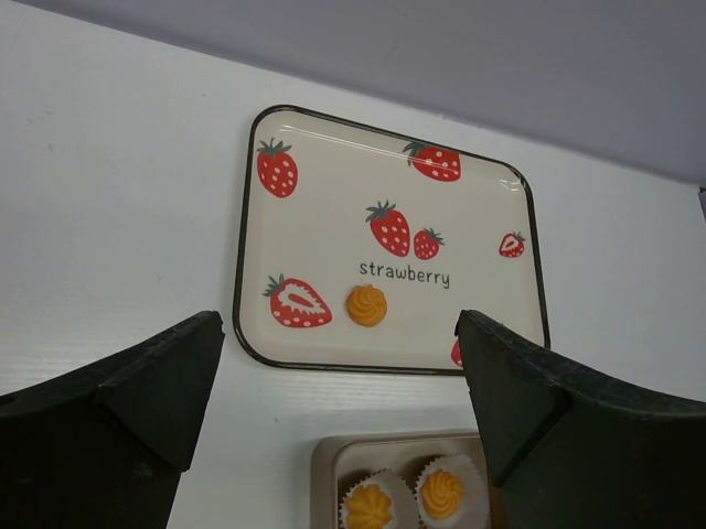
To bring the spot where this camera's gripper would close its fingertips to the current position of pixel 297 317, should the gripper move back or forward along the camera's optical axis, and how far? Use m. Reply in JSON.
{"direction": "forward", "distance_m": 0.249}

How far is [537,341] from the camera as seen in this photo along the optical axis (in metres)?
0.498

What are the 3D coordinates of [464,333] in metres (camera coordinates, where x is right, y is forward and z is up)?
(0.036, 0.142, -0.021)

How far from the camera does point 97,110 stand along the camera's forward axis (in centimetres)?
38.1

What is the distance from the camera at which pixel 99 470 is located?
0.257 feet

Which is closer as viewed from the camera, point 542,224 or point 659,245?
point 542,224

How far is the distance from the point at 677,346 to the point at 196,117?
26.81 inches

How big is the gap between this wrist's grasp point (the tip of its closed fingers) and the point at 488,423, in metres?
0.059

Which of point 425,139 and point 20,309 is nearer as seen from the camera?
point 20,309

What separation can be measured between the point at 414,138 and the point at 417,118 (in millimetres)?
38

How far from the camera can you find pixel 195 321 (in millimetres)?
130

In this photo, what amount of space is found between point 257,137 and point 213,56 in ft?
0.332

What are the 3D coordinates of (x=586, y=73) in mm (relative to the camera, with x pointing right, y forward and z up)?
(262, 485, 224)

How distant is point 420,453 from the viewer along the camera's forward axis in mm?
406

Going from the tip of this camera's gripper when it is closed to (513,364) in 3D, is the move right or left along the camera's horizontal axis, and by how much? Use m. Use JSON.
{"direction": "right", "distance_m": 0.042}

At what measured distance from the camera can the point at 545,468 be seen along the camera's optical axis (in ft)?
0.273

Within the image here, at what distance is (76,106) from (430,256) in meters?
0.367

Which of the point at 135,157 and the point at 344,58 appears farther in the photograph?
the point at 344,58

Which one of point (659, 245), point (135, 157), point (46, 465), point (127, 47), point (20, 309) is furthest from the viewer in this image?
point (659, 245)

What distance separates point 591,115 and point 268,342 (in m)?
0.499

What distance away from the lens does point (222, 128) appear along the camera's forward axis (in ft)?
1.387

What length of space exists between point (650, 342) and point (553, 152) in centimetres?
29.1

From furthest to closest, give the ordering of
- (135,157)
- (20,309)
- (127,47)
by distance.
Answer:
(127,47), (135,157), (20,309)

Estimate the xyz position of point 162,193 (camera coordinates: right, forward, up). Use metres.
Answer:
(-0.173, 0.383, 0.069)

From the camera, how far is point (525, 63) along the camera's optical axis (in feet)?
1.545

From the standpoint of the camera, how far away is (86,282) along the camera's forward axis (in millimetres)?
342

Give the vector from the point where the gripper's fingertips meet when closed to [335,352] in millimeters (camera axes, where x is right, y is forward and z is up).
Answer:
(-13, 254, -60)
